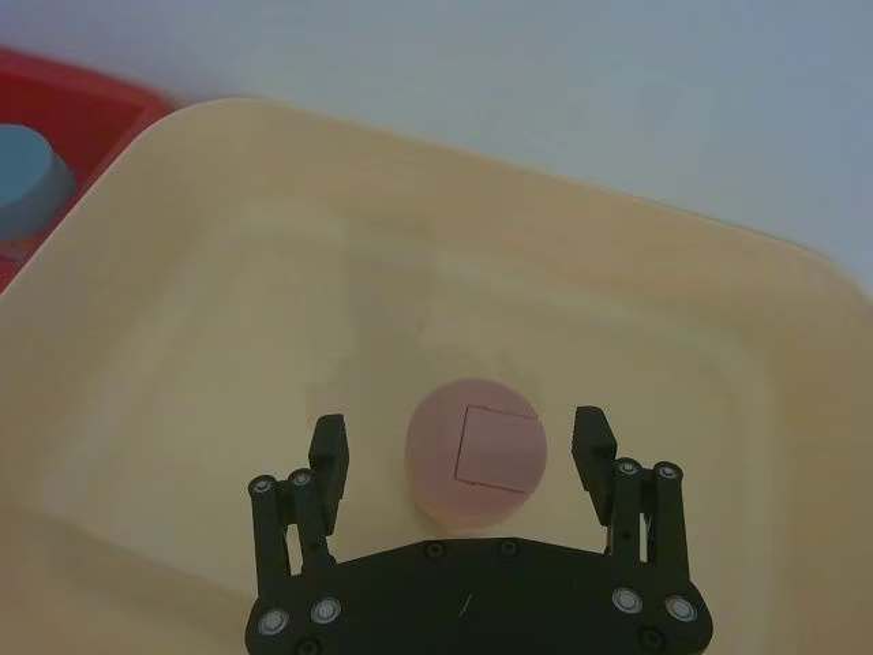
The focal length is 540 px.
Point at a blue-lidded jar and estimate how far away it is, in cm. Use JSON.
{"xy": [21, 178], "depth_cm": 22.2}
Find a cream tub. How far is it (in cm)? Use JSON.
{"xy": [205, 272], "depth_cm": 30.1}
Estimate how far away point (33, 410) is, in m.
0.224
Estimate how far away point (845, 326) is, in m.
0.251
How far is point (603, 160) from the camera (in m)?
0.267
